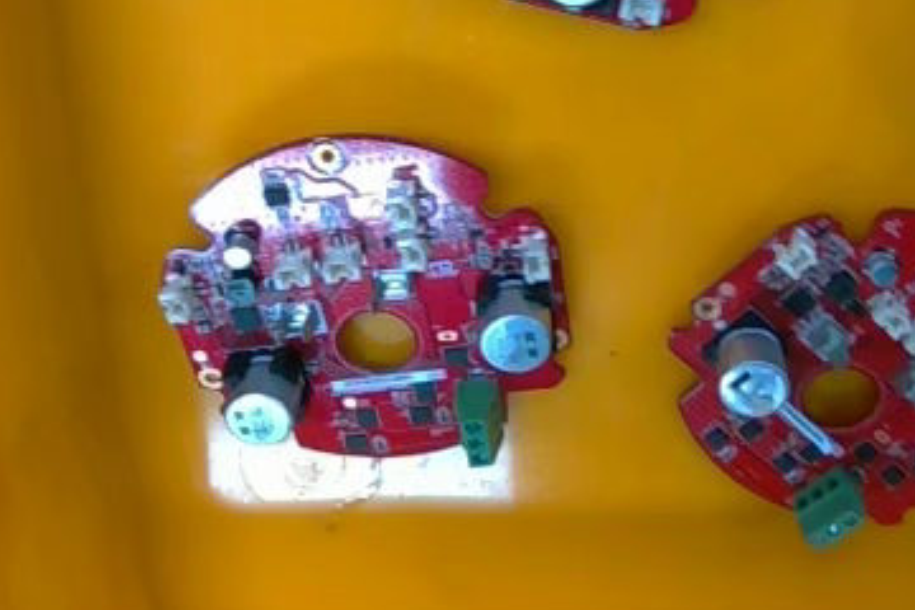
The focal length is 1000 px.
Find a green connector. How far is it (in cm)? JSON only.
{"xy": [832, 504], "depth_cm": 25.2}
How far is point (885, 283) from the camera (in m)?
0.226
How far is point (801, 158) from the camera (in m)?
0.231
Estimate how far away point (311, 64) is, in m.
0.221
